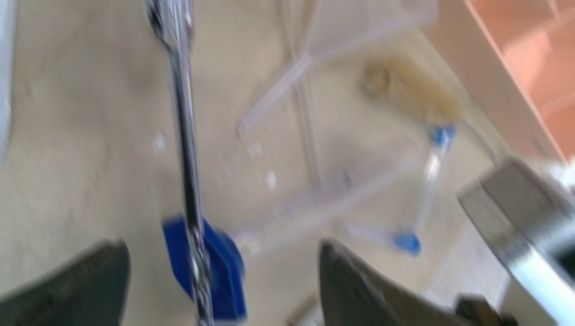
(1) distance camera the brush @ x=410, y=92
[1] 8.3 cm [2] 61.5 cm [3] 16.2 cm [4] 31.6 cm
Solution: [4] 31.6 cm
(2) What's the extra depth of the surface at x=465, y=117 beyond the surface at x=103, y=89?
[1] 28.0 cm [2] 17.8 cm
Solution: [2] 17.8 cm
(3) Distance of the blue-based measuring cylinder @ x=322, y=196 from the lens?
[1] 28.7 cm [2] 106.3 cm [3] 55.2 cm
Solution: [1] 28.7 cm
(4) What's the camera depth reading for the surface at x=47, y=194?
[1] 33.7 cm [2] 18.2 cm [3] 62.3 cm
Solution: [2] 18.2 cm
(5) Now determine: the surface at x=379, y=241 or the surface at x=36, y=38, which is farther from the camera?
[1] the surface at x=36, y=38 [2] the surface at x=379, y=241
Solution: [2] the surface at x=379, y=241
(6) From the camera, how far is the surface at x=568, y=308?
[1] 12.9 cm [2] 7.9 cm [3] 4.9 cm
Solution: [1] 12.9 cm
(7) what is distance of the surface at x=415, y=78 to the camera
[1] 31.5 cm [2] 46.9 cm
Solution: [1] 31.5 cm
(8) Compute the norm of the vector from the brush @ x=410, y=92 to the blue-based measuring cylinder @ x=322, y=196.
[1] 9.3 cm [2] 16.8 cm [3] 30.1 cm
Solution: [1] 9.3 cm
